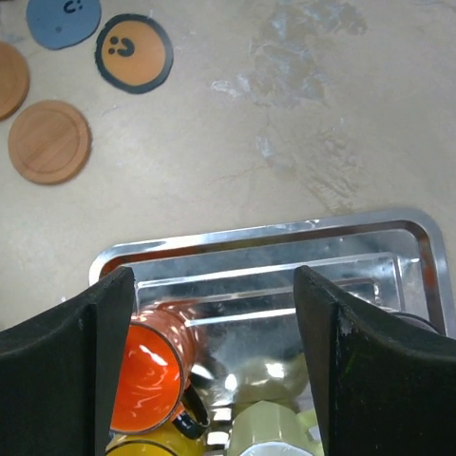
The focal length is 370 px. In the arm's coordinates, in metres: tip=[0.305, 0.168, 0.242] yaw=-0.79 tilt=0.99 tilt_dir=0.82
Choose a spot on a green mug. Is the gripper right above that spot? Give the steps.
Green mug: pixel (268, 429)
Where the gripper would land: (230, 270)
Gap right in the image ≈ 0.030 m
Gap up in the image ≈ -0.117 m
Image right, in the arm's axes = (cos(yaw), sin(yaw)) = (cos(-0.79), sin(-0.79)) = (0.704, -0.710)
Image up, in the arm's axes = (-sin(yaw), cos(yaw)) = (0.710, 0.704)
Move = gap right * image right + gap up * image up = 0.030 * (0.704, -0.710) + (-0.117) * (0.710, 0.704) = (-0.062, -0.104) m
New position = tip + move = (0.305, 0.168) + (-0.062, -0.104) = (0.243, 0.064) m
Length of the move = sqrt((-0.062)^2 + (-0.104)^2) = 0.121 m
Lined up (within 0.02 m)? 0.121 >= 0.02, so no
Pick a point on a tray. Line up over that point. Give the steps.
Tray: pixel (230, 277)
Where the gripper would land: (230, 270)
Gap right in the image ≈ 0.001 m
Gap up in the image ≈ -0.008 m
Image right, in the arm's axes = (cos(yaw), sin(yaw)) = (cos(-0.79), sin(-0.79)) = (0.704, -0.710)
Image up, in the arm's axes = (-sin(yaw), cos(yaw)) = (0.710, 0.704)
Move = gap right * image right + gap up * image up = 0.001 * (0.704, -0.710) + (-0.008) * (0.710, 0.704) = (-0.005, -0.006) m
New position = tip + move = (0.305, 0.168) + (-0.005, -0.006) = (0.300, 0.162) m
Length of the move = sqrt((-0.005)^2 + (-0.006)^2) = 0.008 m
Already lined up (within 0.02 m)? 0.008 < 0.02, so yes
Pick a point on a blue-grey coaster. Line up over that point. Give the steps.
Blue-grey coaster: pixel (61, 24)
Where the gripper would land: (230, 270)
Gap right in the image ≈ -0.182 m
Gap up in the image ≈ 0.270 m
Image right, in the arm's axes = (cos(yaw), sin(yaw)) = (cos(-0.79), sin(-0.79)) = (0.704, -0.710)
Image up, in the arm's axes = (-sin(yaw), cos(yaw)) = (0.710, 0.704)
Move = gap right * image right + gap up * image up = -0.182 * (0.704, -0.710) + 0.270 * (0.710, 0.704) = (0.064, 0.319) m
New position = tip + move = (0.305, 0.168) + (0.064, 0.319) = (0.369, 0.487) m
Length of the move = sqrt(0.064^2 + 0.319^2) = 0.325 m
Already lined up (within 0.02 m)? 0.325 >= 0.02, so no
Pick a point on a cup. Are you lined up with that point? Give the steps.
Cup: pixel (160, 353)
Where the gripper would land: (230, 270)
Gap right in the image ≈ -0.053 m
Gap up in the image ≈ -0.065 m
Image right, in the arm's axes = (cos(yaw), sin(yaw)) = (cos(-0.79), sin(-0.79)) = (0.704, -0.710)
Image up, in the arm's axes = (-sin(yaw), cos(yaw)) = (0.710, 0.704)
Move = gap right * image right + gap up * image up = -0.053 * (0.704, -0.710) + (-0.065) * (0.710, 0.704) = (-0.083, -0.008) m
New position = tip + move = (0.305, 0.168) + (-0.083, -0.008) = (0.222, 0.160) m
Length of the move = sqrt((-0.083)^2 + (-0.008)^2) = 0.083 m
Lined up (within 0.02 m)? 0.083 >= 0.02, so no
